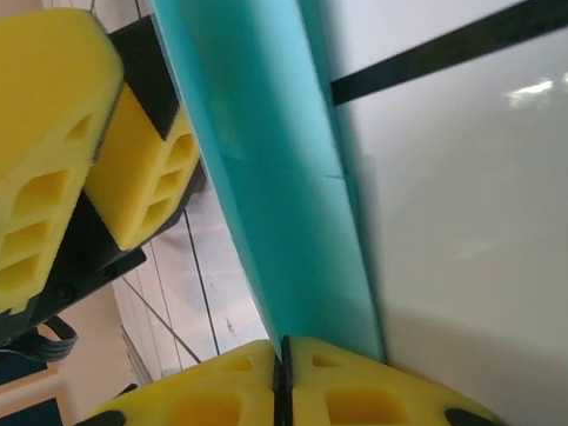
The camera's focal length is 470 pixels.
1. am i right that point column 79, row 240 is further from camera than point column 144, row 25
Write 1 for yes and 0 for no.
1
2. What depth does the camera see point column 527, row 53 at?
0.046 m.
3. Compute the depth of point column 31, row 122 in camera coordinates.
0.073 m.
